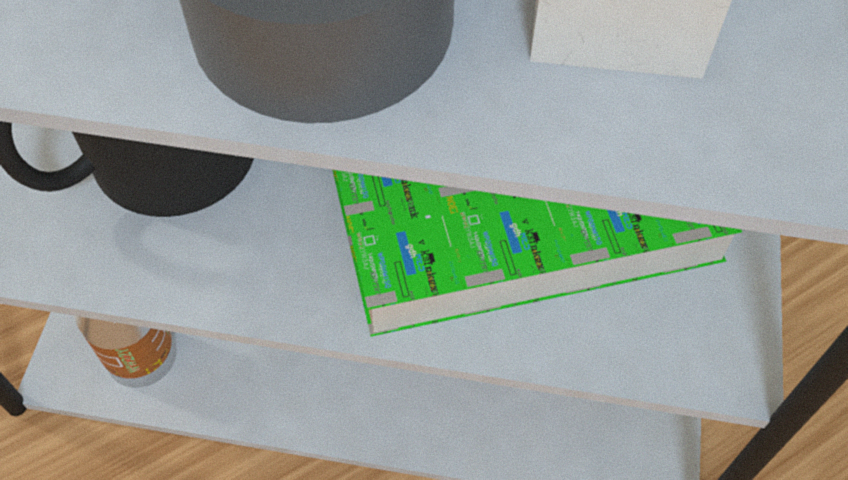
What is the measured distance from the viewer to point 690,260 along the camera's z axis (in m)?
0.483

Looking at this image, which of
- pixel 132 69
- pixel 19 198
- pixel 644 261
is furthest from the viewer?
pixel 19 198

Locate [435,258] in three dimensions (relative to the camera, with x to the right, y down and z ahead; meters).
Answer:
(0.005, 0.009, 0.458)

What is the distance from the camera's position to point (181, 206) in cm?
49.8

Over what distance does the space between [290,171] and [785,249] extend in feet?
1.224

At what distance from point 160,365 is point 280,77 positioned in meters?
0.350

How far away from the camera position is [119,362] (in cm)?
59.1

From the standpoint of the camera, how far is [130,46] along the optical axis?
0.352 metres

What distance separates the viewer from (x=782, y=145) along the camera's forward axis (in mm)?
330

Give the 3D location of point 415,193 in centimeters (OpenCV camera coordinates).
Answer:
(-0.4, -2.3, 47.7)

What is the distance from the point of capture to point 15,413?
620 mm

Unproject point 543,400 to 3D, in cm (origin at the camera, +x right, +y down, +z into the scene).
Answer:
(7.6, 10.3, 62.2)

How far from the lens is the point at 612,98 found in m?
0.341

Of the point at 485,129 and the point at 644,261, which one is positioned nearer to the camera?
the point at 485,129

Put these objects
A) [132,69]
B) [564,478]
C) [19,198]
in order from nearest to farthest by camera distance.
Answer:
[132,69] → [19,198] → [564,478]

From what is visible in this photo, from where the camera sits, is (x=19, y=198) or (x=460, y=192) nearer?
(x=460, y=192)

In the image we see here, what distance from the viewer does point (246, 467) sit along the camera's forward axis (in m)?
0.606

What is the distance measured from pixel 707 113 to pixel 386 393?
1.124 ft

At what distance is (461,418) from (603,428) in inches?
3.52

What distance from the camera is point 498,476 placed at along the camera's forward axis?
596 millimetres

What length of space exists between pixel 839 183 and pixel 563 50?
0.103 meters

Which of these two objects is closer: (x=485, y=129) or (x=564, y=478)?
(x=485, y=129)

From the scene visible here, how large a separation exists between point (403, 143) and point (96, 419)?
1.258 ft
